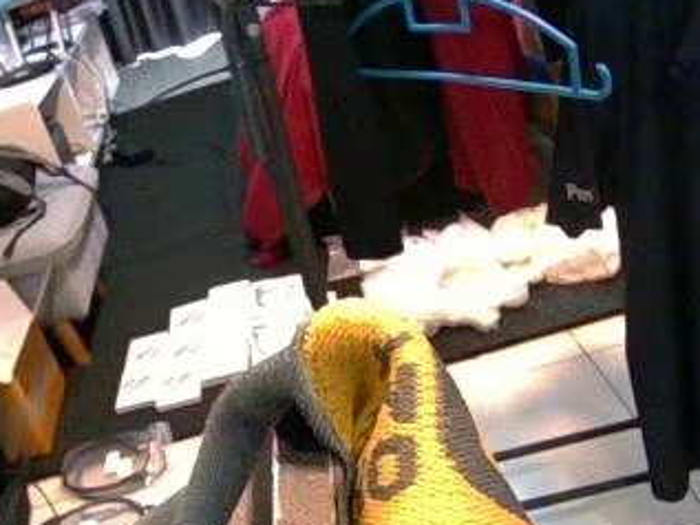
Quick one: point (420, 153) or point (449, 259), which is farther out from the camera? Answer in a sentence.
Point (449, 259) is further away.
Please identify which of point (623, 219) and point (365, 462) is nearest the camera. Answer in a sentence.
Point (365, 462) is in front.
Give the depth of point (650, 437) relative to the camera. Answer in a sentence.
I'd say 99.7 cm.
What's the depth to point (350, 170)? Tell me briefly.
92.1 cm.
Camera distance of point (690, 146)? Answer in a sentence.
It's roughly 88.8 cm from the lens.
